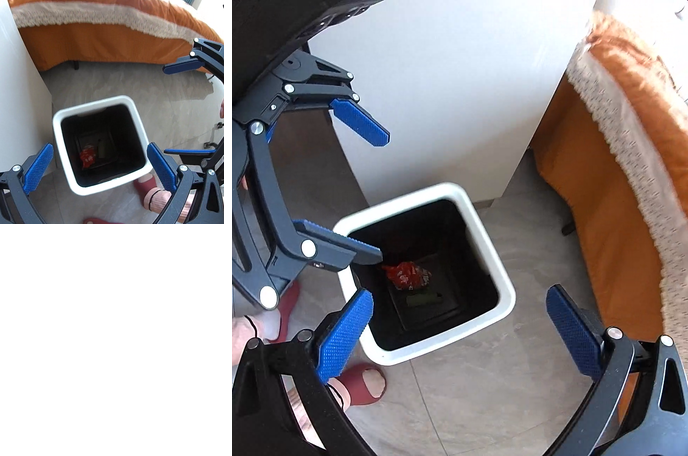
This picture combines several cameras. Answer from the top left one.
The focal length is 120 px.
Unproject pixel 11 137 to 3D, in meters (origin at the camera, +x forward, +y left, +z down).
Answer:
(0.147, 0.181, 0.047)

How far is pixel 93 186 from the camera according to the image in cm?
21.7

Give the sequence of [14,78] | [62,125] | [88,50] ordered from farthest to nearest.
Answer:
1. [88,50]
2. [62,125]
3. [14,78]

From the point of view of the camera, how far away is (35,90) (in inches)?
11.45

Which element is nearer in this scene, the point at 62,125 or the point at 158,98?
the point at 62,125

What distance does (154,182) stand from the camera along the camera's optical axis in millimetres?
473

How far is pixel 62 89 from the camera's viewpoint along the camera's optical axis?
0.591m

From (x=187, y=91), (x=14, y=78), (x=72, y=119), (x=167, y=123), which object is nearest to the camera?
(x=14, y=78)

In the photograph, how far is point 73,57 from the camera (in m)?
0.485

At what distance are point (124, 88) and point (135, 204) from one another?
65.0cm

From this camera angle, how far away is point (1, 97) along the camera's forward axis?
0.126m

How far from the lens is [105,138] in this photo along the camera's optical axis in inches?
20.64

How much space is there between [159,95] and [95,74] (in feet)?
1.392

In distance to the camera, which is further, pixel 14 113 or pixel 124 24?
pixel 124 24

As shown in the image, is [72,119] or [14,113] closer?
[14,113]

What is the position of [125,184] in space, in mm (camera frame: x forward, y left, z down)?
(487, -74, 355)

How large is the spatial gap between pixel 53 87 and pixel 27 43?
0.316 m

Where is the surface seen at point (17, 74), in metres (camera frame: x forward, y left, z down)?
(0.181, 0.203, -0.085)

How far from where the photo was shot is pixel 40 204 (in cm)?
35.9

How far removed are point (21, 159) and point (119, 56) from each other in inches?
22.52

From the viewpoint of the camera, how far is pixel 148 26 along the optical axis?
324mm

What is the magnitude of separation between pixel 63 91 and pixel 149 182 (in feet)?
2.131

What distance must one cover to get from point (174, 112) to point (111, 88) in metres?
0.437
